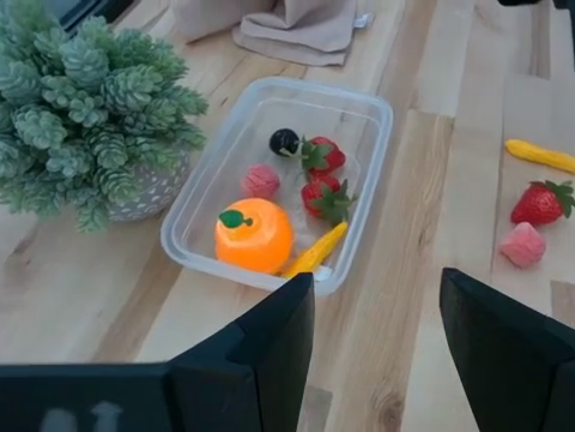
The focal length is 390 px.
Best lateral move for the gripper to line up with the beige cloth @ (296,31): left.
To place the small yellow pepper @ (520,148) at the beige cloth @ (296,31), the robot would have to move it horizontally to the left in the image.
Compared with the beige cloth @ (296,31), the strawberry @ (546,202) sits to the right in the photo.
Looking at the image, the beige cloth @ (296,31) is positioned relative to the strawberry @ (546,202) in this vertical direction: up.
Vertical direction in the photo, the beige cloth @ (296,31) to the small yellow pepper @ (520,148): down.
